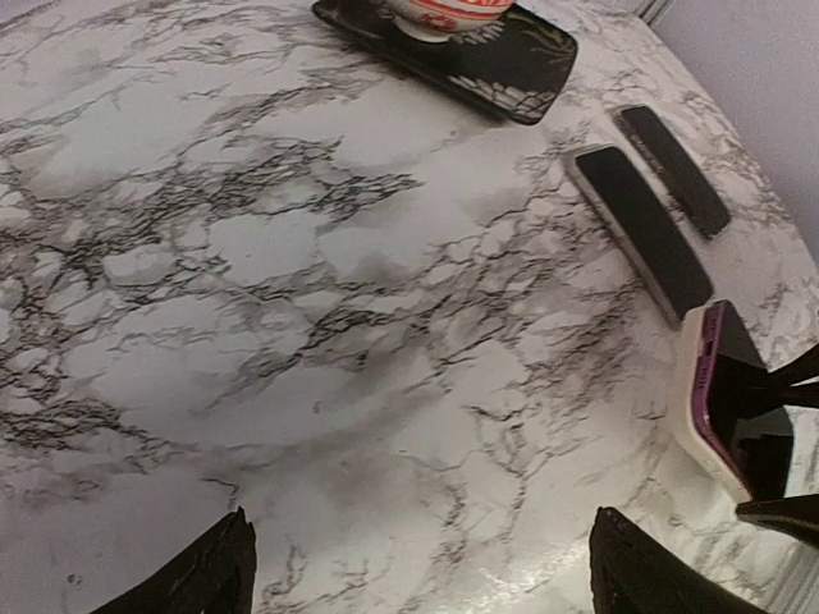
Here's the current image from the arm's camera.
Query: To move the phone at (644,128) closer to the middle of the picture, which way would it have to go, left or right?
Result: left
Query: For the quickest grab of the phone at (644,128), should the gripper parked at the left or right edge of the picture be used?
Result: right
